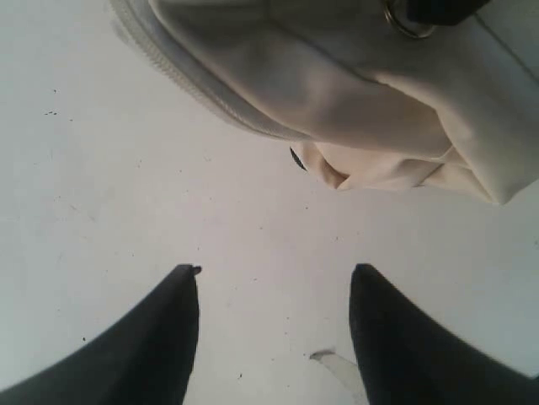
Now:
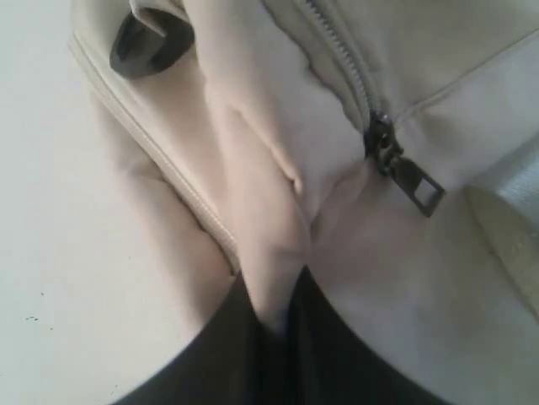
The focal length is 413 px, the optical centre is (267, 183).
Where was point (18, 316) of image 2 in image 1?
[37, 116]
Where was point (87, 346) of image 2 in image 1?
[106, 133]
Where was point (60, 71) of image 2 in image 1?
out of view
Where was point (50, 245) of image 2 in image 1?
[50, 47]
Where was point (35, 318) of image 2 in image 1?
[53, 115]
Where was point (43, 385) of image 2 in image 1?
[74, 169]
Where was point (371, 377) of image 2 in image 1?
on the gripper
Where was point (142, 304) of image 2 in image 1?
[150, 92]
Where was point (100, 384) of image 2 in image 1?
[125, 162]
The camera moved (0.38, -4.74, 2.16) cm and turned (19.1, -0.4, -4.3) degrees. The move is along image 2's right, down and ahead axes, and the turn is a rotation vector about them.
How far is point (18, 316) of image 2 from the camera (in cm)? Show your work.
In image 1: (37, 116)
Lens distortion: small
Corrected for the turn = (37, 116) rotated by (-19.1, 0.4, 4.3) degrees = (42, 238)
Parallax in y = 238 − 316 = -78 px
Pixels from centre = 238 − 183 = 55 px
Depth = (focal length × move down − pixels from centre × move ahead) ÷ parallax = (413 × (-4.74) − 55 × 2.16) ÷ (-78) = (-1957.62 − 118.8) ÷ (-78) = -2076.42 ÷ (-78) = 26.6 cm
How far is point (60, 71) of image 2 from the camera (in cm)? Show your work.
In image 1: out of view, so can't triangulate
Depth ≈ 35.3 cm
